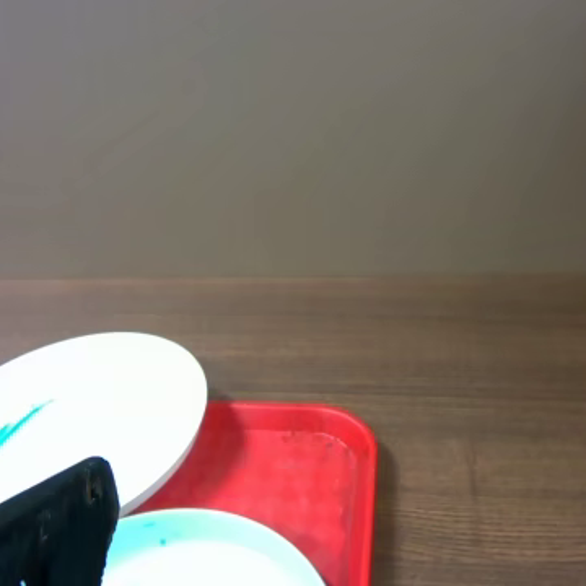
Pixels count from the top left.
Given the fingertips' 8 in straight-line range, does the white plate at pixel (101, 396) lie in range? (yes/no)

No

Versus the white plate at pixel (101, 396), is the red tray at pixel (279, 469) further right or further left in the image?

Right

